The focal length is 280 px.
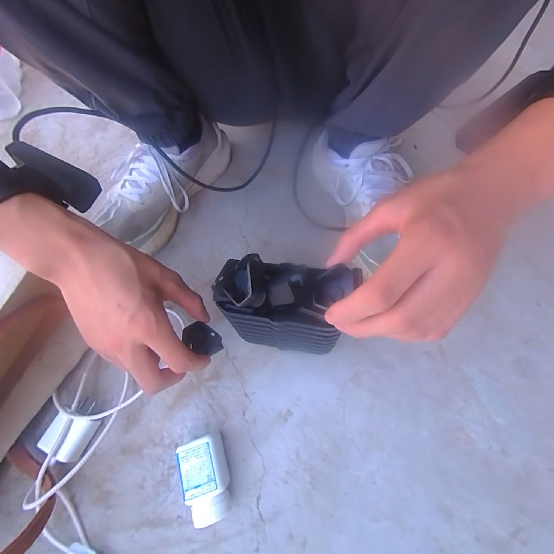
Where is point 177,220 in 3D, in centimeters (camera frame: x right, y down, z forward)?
(-15.5, -8.7, 43.2)

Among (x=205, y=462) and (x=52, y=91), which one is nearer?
(x=205, y=462)

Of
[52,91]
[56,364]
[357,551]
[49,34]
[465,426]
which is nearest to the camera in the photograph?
[49,34]

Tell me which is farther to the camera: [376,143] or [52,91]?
[52,91]

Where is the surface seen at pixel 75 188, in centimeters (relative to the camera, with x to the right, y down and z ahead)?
(-17.7, -7.8, 24.3)

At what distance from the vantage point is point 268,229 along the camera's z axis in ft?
1.376

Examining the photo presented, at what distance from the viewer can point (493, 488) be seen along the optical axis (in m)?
0.269

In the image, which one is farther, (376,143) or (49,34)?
(376,143)

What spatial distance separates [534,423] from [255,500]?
30.3 cm

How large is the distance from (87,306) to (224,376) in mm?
176

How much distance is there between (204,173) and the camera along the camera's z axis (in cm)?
44.2

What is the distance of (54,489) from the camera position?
0.841 feet

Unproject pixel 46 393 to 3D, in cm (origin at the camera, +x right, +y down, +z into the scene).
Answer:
(-26.2, 13.2, 31.5)

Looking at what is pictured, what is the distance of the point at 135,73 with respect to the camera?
0.245 meters

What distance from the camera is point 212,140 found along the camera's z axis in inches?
17.07

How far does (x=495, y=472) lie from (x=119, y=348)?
0.371 m

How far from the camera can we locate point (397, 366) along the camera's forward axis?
0.326 m

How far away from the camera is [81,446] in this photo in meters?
0.300

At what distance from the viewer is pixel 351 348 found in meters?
0.338

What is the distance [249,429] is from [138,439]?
0.124 m

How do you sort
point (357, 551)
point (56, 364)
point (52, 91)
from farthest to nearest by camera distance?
point (52, 91) > point (56, 364) > point (357, 551)

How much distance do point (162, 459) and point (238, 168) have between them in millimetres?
431

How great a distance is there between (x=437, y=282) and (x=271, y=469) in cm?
25.8
